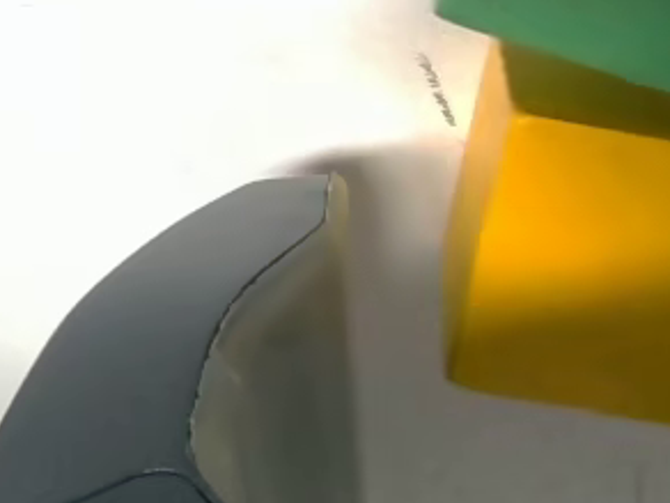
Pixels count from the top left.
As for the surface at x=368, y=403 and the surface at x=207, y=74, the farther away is the surface at x=368, y=403.
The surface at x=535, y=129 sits 10.2 cm from the camera.
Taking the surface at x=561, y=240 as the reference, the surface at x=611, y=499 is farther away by 7.4 cm.
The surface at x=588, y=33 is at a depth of 9.9 cm.
